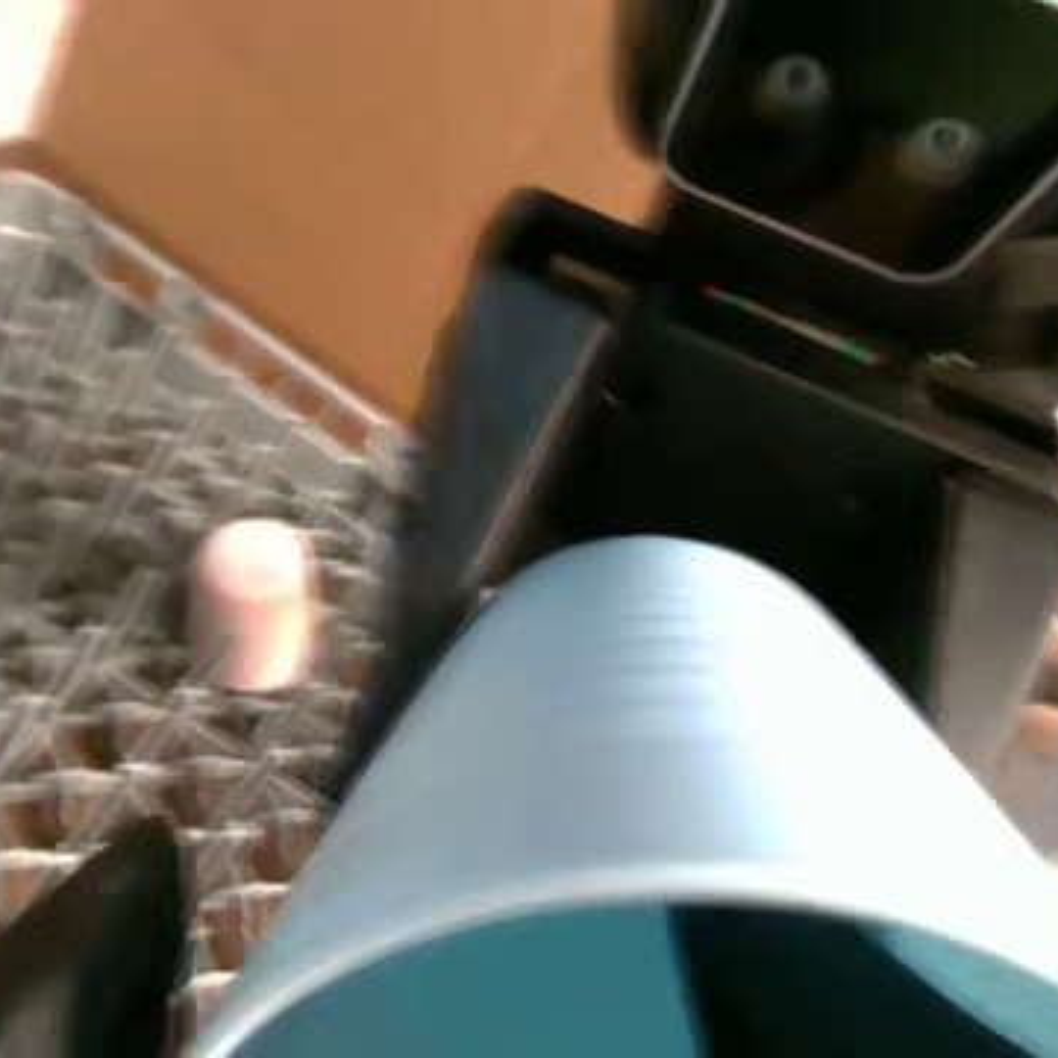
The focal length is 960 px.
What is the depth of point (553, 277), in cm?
13.5
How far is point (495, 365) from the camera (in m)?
0.128
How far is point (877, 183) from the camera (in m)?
0.124
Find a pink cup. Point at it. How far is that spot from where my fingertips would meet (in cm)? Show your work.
Where the fingertips would meet: pixel (429, 868), depth ~ 9.5 cm
Pink cup: pixel (251, 601), depth ~ 51.5 cm
Ahead = object depth - fingertip depth = 51.5 - 9.5 = 42.0 cm
Right of the fingertips ~ -10.0 cm
Down from the fingertips ~ 0.4 cm
Distance = sqrt(ahead**2 + right**2 + down**2) = sqrt(42.0**2 + (-10.0)**2 + 0.4**2) = 43.2 cm
